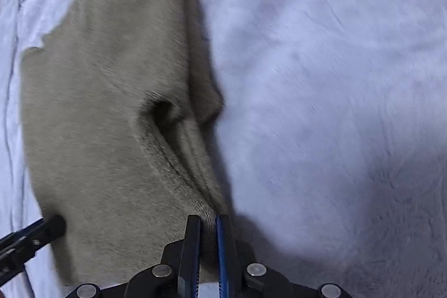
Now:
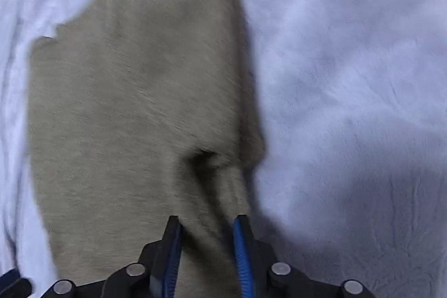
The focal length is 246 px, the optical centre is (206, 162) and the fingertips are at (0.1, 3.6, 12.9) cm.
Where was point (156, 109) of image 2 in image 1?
[118, 81]
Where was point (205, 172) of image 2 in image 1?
[167, 128]
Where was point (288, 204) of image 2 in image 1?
[247, 150]
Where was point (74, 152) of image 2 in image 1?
[58, 138]
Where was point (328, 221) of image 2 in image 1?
[288, 158]
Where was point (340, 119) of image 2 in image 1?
[286, 55]
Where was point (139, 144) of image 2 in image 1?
[107, 115]
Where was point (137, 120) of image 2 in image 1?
[104, 95]
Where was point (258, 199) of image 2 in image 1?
[220, 152]
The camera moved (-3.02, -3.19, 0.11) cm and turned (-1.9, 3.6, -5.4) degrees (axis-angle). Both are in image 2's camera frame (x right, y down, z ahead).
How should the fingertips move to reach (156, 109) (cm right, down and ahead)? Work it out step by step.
In image 1: (118, 81)
Lens distortion: too large to triangulate
Estimated depth ≈ 14.7 cm
Right of the camera ≈ -3.1 cm
Down from the camera ≈ -3.3 cm
From the fingertips = (right, down, depth) − fingertips = (-3.1, -3.3, 14.7) − (0.1, 3.6, 12.9) = (-3.2, -6.9, 1.8) cm
Would the fingertips close on that exact spot? no
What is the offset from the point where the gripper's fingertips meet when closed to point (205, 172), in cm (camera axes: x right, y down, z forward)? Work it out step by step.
In image 1: (167, 128)
Lens distortion: small
With the camera's turn undone = (167, 128) rotated by (1.9, -3.6, 5.4) degrees = (155, 115)
Parallax in y = 115 − 172 = -57 px
Pixels from centre = 115 − 162 = -47 px
Depth = (focal length × move down − pixels from centre × move ahead) ÷ parallax = (246 × (-3.19) − (-47) × 0.11) ÷ (-57) = (-784.74 − (-5.17)) ÷ (-57) = -779.57 ÷ (-57) = 13.7 cm
Right of the camera = (x − centre x) × depth ÷ focal length = (205 − 206) × 13.7 ÷ 246 = -0.1 cm
Down from the camera = (y − centre y) × depth ÷ focal length = (172 − 162) × 13.7 ÷ 246 = 0.6 cm
From the fingertips = (right, down, depth) − fingertips = (-0.1, 0.6, 13.7) − (0.1, 3.6, 12.9) = (-0.2, -3.0, 0.8) cm
Would the fingertips close on that exact spot? no
